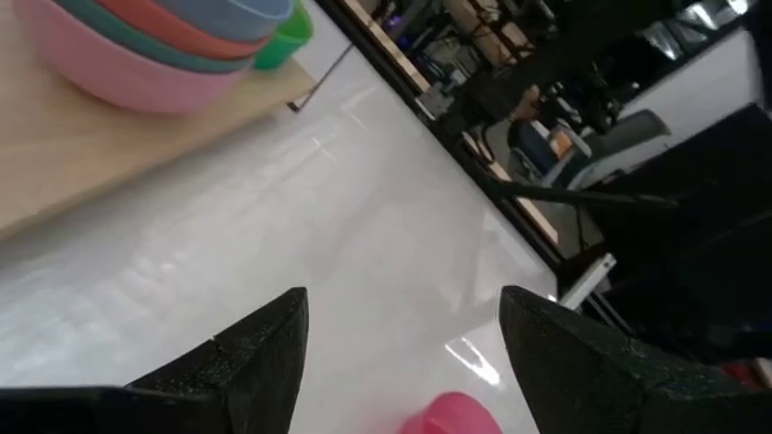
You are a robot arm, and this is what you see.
**Question:** Would you say the dark green plastic bowl located at x=294, y=32 is left or right of the gripper?
**Answer:** left

**Question:** Is the dark green plastic bowl located at x=294, y=32 still farther away than 7 in along the line the tool tip is pointing?
**Answer:** yes

**Question:** To grab the pale pink plastic bowl located at x=147, y=87, do I steer left or right?
**Answer:** left

**Question:** Up or down in the image to point at the pale pink plastic bowl located at x=147, y=87?
**Answer:** up

**Question:** What is the depth gap between the gripper fingertips and the pale pink plastic bowl located at x=147, y=87, along the approach direction only?
**Answer:** 6.6 in

